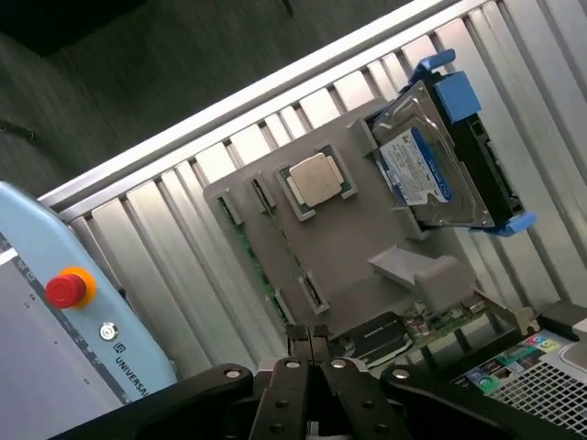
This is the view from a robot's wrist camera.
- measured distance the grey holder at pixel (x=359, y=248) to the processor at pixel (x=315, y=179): 3.3 in
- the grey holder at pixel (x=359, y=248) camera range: 14.4 in
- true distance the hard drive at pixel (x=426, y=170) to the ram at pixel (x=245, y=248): 6.9 in
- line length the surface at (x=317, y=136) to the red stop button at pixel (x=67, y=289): 10.4 in
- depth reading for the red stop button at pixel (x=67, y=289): 11.8 in
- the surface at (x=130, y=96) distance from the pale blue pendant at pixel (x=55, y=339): 41.0 in
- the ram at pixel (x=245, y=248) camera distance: 13.5 in
